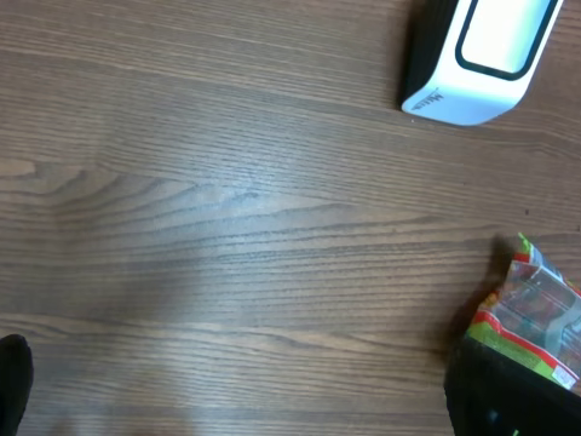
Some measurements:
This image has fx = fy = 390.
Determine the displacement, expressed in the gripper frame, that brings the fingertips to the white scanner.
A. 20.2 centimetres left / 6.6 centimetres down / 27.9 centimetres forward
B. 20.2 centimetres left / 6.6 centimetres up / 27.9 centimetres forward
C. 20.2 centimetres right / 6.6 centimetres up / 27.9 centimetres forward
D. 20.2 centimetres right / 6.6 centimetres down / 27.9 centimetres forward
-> C
